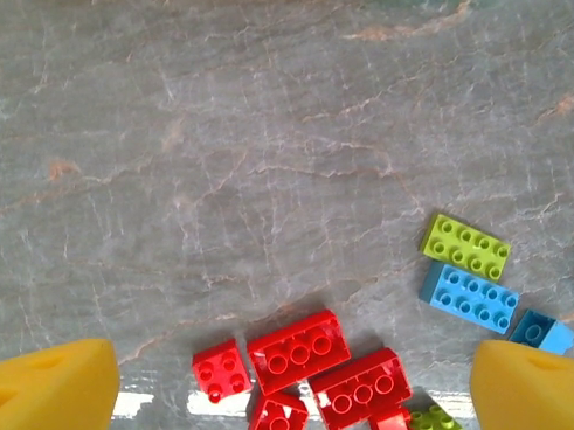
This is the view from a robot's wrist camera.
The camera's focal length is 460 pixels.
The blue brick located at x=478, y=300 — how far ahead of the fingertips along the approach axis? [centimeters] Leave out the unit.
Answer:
19.5
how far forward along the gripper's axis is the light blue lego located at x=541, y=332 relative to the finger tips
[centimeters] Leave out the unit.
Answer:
18.8
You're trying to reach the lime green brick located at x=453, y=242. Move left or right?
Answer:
right
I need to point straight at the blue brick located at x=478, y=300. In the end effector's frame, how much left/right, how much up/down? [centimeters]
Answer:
right by 13.4 / down by 14.4
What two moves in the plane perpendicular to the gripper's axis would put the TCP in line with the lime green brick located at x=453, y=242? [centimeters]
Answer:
right by 11.7 / down by 10.9
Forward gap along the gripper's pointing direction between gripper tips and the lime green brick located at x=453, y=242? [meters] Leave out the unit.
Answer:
0.220
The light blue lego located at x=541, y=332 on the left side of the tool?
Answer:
no
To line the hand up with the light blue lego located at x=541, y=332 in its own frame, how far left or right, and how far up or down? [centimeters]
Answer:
right by 18.1 / down by 16.6
